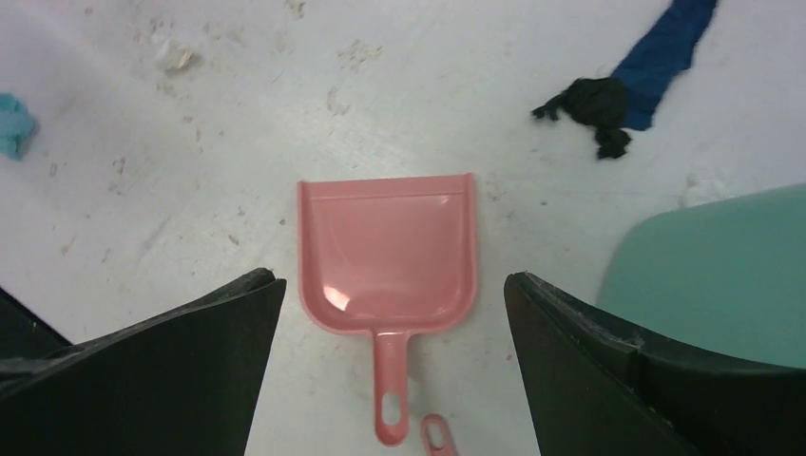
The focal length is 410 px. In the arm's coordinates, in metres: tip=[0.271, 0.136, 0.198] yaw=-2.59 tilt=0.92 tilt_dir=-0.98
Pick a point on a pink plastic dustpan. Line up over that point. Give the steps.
Pink plastic dustpan: at (385, 253)
Spot straight below the gripper: (406, 261)
Offset right in the picture ≈ -0.018 m
Offset up in the picture ≈ 0.007 m
Picture right, in the arm's axes = (cos(yaw), sin(yaw)) = (cos(-2.59), sin(-2.59)) = (-0.852, -0.524)
Picture up, in the arm's axes = (-sin(yaw), cos(yaw)) = (0.524, -0.852)
Move = offset right × picture right + offset up × picture up = -0.018 × (-0.852, -0.524) + 0.007 × (0.524, -0.852) = (0.019, 0.003) m
Goal = tip + move = (0.271, 0.136) + (0.019, 0.003) = (0.290, 0.139) m
Distance to move = √(0.019² + 0.003²) = 0.019 m
Lined up to begin with (within 0.02 m)? 0.019 < 0.02, so yes
